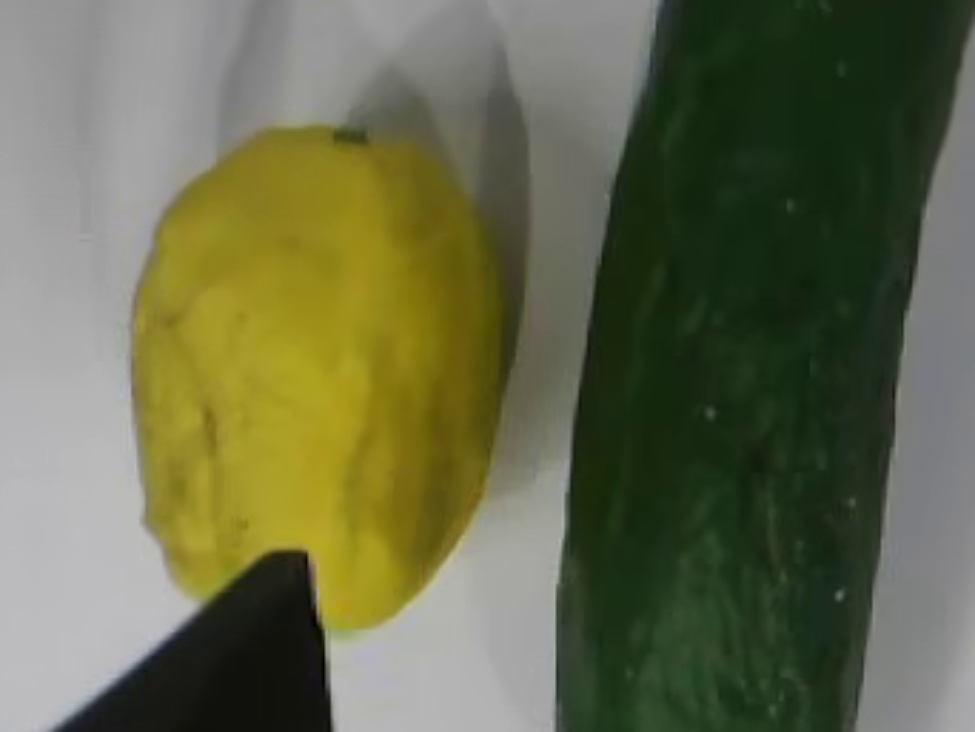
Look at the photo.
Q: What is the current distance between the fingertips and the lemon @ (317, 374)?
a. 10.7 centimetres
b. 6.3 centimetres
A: b. 6.3 centimetres
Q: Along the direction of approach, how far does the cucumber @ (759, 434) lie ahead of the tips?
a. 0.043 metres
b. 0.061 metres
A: a. 0.043 metres
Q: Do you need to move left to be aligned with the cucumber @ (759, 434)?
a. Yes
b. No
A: b. No
